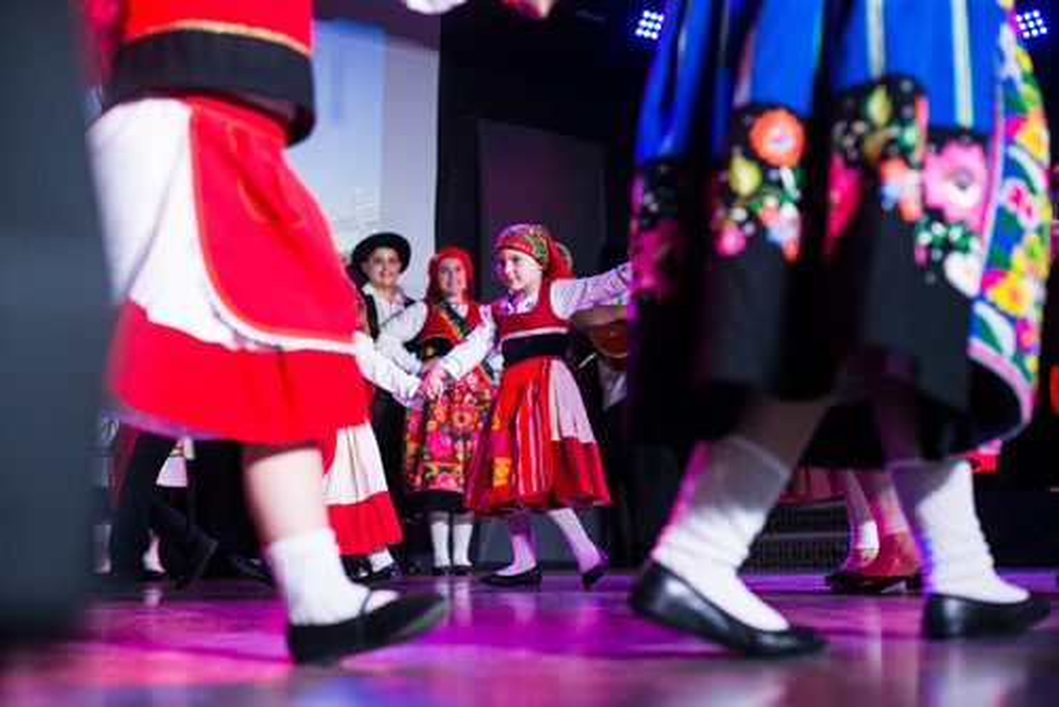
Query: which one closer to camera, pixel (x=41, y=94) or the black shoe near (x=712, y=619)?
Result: Pixel (x=41, y=94)
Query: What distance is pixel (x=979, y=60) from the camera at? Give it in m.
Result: 2.541 m
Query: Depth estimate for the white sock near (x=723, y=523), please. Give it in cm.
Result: 248.0 cm
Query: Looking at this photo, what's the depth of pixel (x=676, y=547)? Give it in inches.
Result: 97.4 in
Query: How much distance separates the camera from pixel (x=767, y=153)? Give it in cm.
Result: 241.7 cm
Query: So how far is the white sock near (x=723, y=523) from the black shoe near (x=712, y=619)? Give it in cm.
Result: 12.5 cm
